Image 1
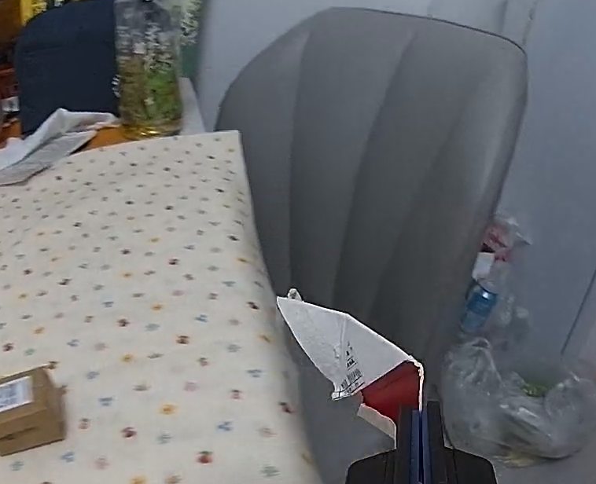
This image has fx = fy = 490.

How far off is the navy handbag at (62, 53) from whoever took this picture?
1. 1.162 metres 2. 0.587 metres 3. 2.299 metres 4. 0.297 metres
2.
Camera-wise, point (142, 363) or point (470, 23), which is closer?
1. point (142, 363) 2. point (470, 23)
1.
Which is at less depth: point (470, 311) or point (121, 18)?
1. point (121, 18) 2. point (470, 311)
1.
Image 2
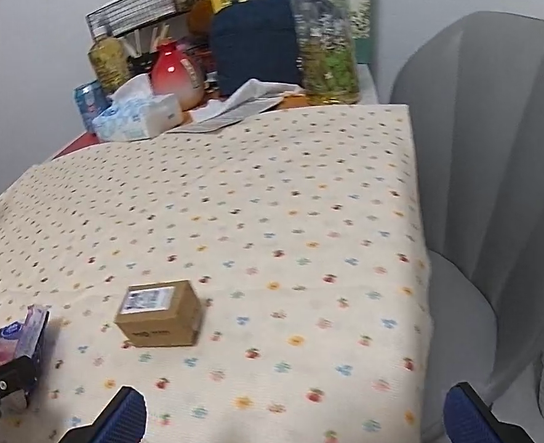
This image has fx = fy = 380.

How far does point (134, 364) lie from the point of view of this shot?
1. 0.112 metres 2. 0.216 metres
2.
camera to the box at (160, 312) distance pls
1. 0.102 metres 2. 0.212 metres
2.
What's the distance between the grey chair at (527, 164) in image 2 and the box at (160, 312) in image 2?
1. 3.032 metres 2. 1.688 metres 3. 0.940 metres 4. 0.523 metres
4.
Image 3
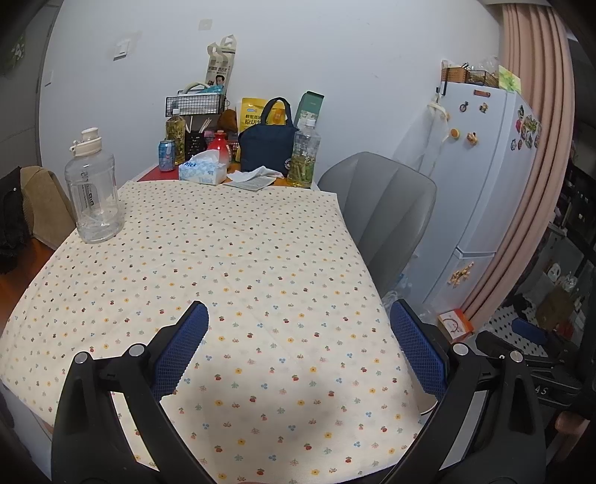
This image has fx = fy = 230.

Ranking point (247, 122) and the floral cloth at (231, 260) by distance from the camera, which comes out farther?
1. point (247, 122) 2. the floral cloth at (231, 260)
1.
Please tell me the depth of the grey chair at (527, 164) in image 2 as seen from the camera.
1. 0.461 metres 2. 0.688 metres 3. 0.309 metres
1.
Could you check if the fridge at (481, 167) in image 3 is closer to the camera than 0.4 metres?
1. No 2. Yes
1.
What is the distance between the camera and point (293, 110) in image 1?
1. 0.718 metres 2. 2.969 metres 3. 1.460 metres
1.
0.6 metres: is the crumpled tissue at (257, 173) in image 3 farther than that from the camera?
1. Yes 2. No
1.
